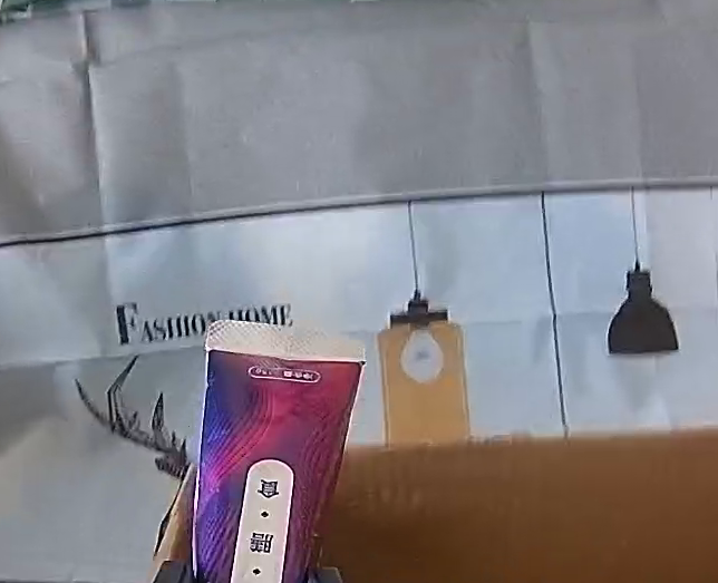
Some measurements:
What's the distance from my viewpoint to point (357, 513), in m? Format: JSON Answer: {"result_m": 0.361}
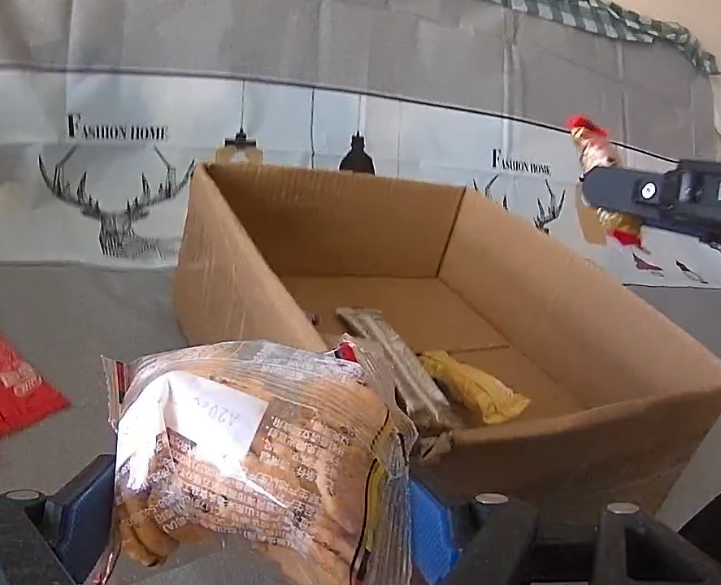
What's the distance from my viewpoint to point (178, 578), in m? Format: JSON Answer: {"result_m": 0.267}
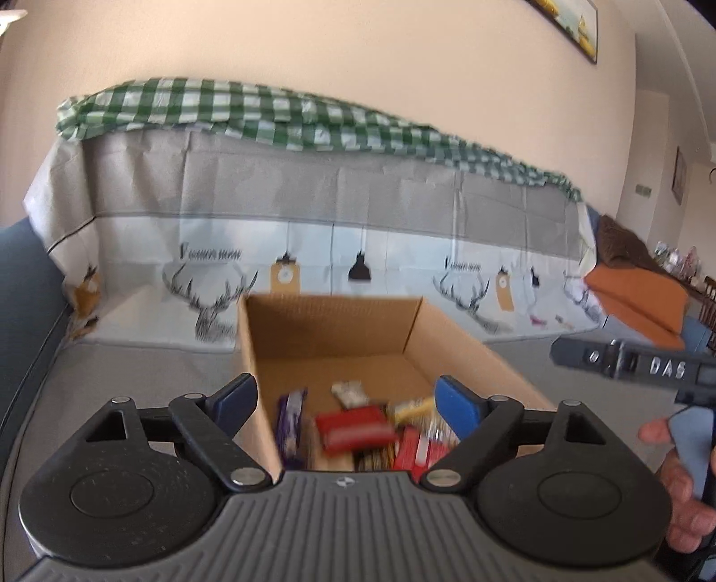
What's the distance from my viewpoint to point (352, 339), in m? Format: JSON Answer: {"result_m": 0.498}
